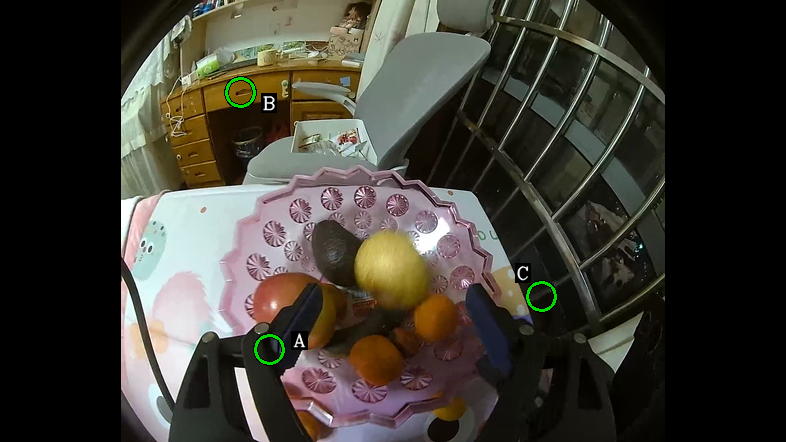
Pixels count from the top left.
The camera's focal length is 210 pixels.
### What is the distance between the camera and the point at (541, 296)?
35.3 cm

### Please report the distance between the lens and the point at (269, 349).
6.1 cm

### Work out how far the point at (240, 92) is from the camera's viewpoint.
61.5 cm

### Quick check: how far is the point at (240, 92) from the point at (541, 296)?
132.1 cm

